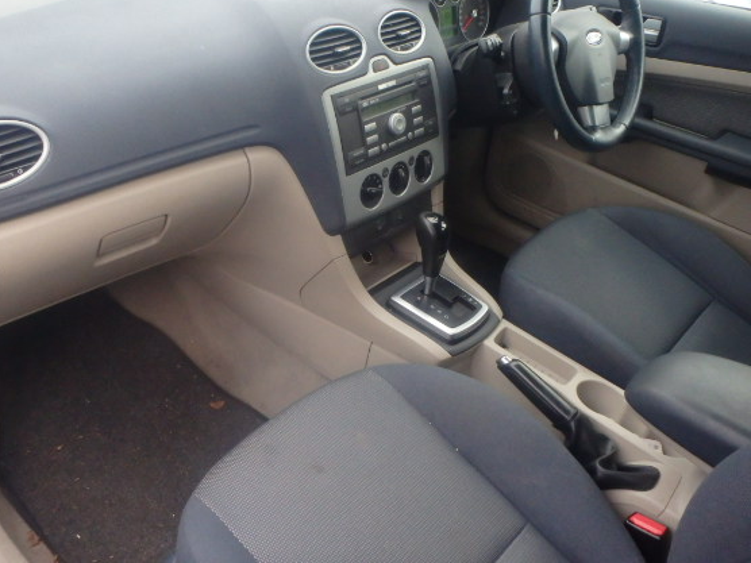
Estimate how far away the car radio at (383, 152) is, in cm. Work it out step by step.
Edge pixels: (383, 55), (383, 214)
Physical size ≈ 25.0 cm
Size in pixels = 214 − 55 = 159 px
Focal length ≈ 700 px
Distance from the camera = focal length × physical size / size in pixels = 700 × 25.0 / 159 = 110.1 cm
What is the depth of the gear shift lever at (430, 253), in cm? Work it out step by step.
Edge pixels: (422, 212), (431, 294)
Physical size ≈ 13.3 cm
Size in pixels = √((431 − 422)² + (294 − 212)²) = 82 px
Distance from the camera = focal length × physical size / size in pixels = 700 × 13.3 / 82 = 113.5 cm
